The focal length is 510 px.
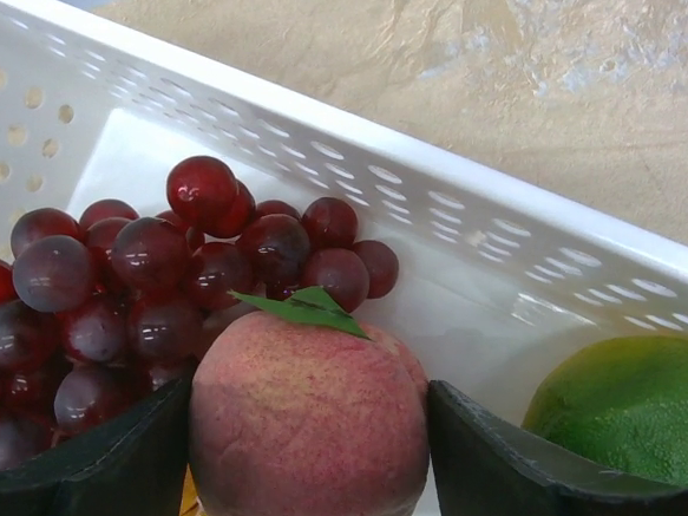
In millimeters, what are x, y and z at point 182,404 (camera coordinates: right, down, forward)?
(-38, 35, 119)

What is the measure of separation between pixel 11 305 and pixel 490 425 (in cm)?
12.6

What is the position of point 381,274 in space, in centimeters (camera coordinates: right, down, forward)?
(1.2, 0.5, 16.8)

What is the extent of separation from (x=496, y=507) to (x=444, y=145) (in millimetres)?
129

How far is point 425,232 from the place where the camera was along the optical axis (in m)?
0.166

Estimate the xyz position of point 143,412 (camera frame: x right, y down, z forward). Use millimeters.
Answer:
(-44, 33, 108)

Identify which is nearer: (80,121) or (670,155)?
(670,155)

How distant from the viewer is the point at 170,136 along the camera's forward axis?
206 millimetres

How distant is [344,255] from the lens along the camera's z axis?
156 mm

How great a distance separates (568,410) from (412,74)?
0.414 ft

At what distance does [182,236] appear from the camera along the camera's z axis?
0.454ft

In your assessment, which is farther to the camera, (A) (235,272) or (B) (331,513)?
(A) (235,272)

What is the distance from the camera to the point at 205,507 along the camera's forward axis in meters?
0.113

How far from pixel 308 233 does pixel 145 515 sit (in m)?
0.097

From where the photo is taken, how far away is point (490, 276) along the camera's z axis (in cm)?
17.5

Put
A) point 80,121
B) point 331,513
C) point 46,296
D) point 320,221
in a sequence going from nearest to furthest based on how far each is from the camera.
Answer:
point 331,513, point 46,296, point 320,221, point 80,121

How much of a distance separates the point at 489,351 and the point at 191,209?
10.7cm

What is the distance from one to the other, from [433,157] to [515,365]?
96 millimetres

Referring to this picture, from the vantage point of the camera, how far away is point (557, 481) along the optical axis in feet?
0.240

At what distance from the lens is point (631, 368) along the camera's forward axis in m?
0.126

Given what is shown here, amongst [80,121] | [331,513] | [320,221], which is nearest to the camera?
[331,513]

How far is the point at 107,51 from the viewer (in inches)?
4.95

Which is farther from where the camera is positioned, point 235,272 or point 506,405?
point 506,405
